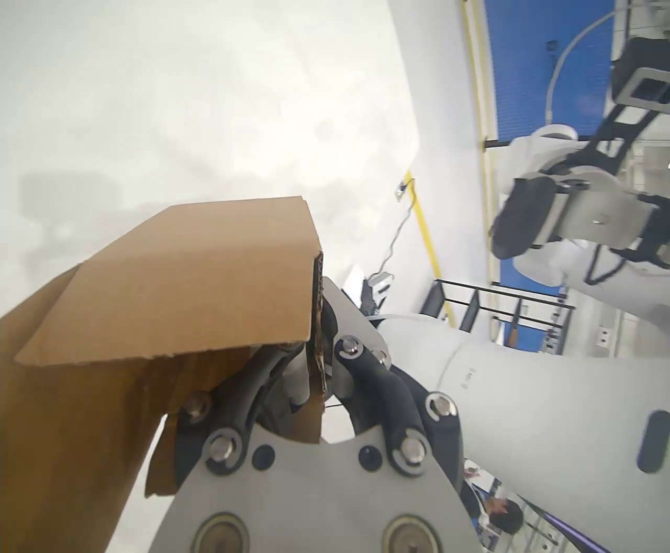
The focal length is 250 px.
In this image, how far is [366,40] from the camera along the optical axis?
39.6 centimetres

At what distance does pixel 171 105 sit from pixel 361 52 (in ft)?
1.118

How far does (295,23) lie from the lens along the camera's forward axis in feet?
0.986

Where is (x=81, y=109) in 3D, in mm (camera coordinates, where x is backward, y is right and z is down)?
(-183, -192, -139)

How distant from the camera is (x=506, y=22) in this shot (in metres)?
1.910

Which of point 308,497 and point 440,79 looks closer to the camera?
point 308,497

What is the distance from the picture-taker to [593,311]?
2172mm

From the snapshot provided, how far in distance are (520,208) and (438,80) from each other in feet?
7.875

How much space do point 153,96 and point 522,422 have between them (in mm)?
577

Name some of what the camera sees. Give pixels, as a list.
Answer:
- carton (183,294)

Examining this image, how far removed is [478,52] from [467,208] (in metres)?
1.506

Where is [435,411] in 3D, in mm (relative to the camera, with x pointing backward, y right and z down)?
(-70, 33, 37)

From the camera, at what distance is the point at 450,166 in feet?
7.570

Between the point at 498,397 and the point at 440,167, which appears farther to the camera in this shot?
the point at 440,167

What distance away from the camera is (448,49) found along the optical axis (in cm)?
187.1

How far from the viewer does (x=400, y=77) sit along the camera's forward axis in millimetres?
486

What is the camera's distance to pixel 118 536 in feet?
0.876

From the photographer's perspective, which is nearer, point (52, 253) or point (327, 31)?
point (52, 253)
